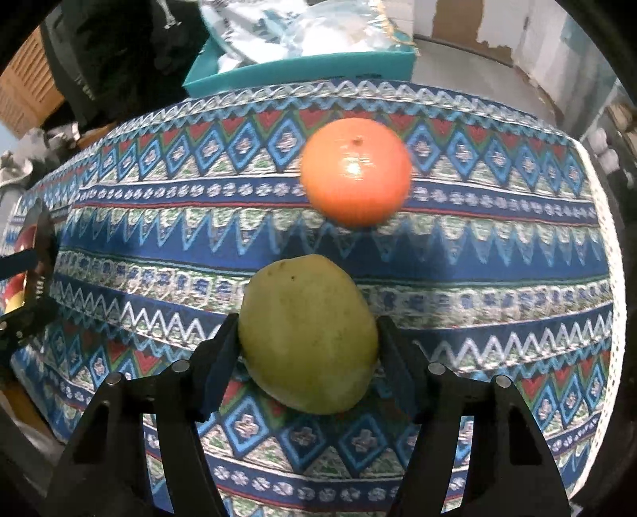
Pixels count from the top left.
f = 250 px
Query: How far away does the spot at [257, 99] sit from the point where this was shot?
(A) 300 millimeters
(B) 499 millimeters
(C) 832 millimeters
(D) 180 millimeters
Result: D
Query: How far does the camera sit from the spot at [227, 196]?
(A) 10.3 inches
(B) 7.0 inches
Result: B
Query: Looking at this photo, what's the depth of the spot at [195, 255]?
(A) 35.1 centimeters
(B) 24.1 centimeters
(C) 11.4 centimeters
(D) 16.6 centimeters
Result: D
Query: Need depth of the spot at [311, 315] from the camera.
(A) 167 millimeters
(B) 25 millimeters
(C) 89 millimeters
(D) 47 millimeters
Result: C
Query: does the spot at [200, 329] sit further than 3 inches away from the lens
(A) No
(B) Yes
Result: B
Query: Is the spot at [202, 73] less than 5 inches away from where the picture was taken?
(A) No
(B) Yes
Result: A
